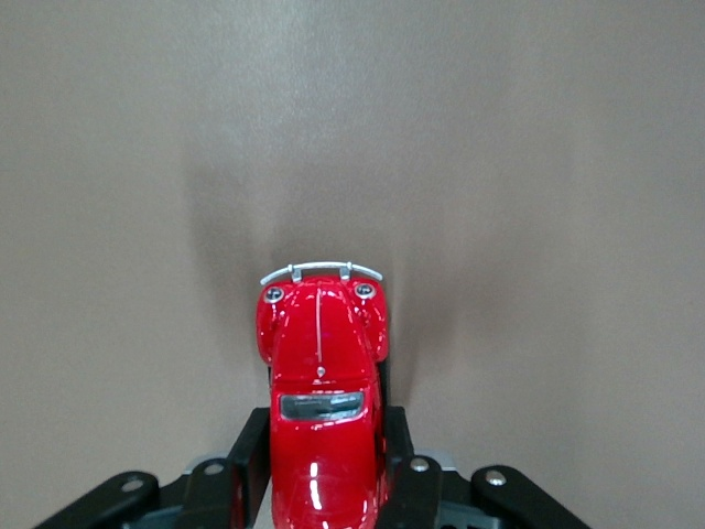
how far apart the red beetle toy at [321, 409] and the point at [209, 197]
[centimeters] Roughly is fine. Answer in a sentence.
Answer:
The distance from the red beetle toy at [321, 409] to the point at [209, 197] is 9 centimeters.
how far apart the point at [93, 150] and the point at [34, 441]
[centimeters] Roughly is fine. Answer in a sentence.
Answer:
The distance from the point at [93, 150] to the point at [34, 441] is 12 centimeters.
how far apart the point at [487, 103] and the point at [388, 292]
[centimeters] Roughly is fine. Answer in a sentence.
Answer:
The distance from the point at [487, 103] to the point at [388, 292] is 8 centimeters.
